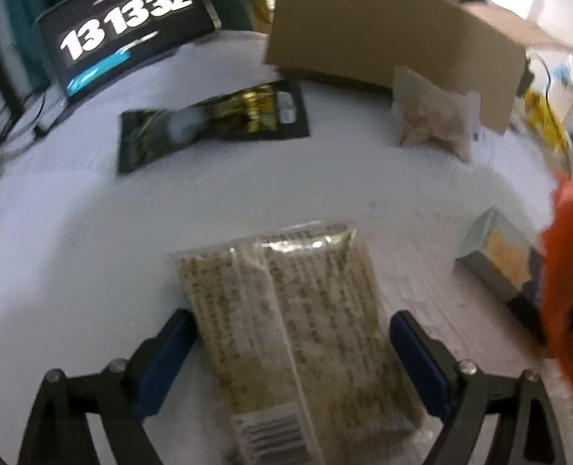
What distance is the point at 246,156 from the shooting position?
0.176 m

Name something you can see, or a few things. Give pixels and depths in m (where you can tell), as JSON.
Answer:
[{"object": "black pouch", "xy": [212, 123], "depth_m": 0.162}, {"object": "clear packet", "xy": [296, 330]}, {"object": "box", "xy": [499, 258], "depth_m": 0.122}, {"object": "bench", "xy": [81, 245], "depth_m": 0.136}]

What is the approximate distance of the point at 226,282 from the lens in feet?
0.332

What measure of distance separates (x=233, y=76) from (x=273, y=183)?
0.561 ft

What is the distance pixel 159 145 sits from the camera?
0.157 meters

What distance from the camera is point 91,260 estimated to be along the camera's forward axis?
5.20 inches

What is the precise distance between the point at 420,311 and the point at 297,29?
237 mm

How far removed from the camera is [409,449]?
0.270 feet

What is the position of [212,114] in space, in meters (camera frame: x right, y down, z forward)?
(-0.051, -0.081, 0.159)

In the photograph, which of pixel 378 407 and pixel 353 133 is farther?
pixel 353 133

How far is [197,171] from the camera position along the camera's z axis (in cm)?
16.7

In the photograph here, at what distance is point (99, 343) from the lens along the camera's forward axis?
0.107 meters

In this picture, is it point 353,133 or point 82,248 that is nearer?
point 82,248

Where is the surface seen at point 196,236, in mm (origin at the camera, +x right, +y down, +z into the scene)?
(-52, 2, 144)

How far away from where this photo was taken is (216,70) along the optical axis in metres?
0.254

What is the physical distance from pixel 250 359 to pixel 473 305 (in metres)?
0.137

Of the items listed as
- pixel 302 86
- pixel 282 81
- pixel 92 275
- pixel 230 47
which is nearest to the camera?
pixel 92 275

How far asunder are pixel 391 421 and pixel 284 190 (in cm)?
14.4
